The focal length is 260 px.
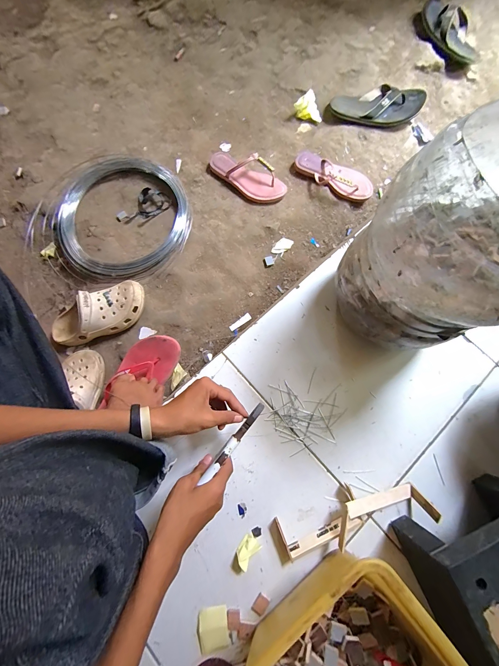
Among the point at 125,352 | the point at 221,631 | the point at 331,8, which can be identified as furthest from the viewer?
the point at 331,8

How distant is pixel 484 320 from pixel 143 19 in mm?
1239

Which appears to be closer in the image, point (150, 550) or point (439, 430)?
point (150, 550)

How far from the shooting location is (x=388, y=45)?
80.2cm

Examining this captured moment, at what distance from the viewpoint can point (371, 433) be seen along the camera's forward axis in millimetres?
503

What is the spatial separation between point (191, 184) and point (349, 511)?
2.715 ft

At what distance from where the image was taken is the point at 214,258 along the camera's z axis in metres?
0.69

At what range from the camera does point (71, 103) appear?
0.74 meters

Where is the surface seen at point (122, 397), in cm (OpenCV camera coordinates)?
(-22.6, 11.6, 47.2)

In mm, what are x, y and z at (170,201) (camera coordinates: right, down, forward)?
(-213, -355, 714)

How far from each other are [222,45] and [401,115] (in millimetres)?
611

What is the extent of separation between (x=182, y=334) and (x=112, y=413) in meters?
0.31

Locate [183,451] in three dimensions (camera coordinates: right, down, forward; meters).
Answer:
(-0.123, 0.219, 0.490)

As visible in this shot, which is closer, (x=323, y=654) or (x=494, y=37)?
(x=323, y=654)

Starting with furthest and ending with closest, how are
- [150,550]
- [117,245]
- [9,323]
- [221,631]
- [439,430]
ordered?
[117,245] → [439,430] → [221,631] → [9,323] → [150,550]

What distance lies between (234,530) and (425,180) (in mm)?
578

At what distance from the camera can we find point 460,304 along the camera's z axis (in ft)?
0.97

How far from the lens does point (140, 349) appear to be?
24.29 inches

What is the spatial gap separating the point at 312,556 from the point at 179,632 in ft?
0.79

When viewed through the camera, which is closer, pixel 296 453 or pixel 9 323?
pixel 9 323

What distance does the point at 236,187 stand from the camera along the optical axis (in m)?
0.72

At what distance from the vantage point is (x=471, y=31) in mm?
843

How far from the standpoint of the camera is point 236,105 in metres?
0.77
